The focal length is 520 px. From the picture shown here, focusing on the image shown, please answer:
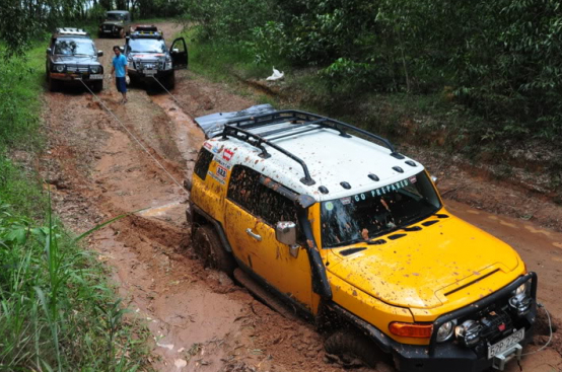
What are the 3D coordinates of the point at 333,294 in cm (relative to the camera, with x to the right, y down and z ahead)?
(45, 93, 454)

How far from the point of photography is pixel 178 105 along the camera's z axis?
16.1 m

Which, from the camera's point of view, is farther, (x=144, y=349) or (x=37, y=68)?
(x=37, y=68)

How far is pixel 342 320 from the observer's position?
463 centimetres

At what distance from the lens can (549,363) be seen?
4.61 m

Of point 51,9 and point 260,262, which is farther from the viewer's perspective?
point 51,9

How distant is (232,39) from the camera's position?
19093mm

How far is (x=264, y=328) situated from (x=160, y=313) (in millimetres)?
1150

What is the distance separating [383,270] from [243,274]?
2.08 m

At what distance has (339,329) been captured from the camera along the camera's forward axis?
470 centimetres

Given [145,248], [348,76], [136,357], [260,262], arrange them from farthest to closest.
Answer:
[348,76]
[145,248]
[260,262]
[136,357]

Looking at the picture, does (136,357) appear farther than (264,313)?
No

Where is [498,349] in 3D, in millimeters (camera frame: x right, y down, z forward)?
(1750, 1310, 4231)

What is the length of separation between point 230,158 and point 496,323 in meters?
3.23

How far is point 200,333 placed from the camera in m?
5.26

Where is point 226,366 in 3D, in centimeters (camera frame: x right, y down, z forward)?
(-48, 160, 472)

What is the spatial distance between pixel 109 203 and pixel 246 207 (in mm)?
4005

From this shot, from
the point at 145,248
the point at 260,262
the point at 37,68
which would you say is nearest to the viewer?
the point at 260,262

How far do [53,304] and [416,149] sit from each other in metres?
8.31

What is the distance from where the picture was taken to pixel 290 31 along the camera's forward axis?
637 inches

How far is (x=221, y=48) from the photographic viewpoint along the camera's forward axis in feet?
69.5

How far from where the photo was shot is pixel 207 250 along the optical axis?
6.53 meters

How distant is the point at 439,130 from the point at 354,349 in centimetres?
694
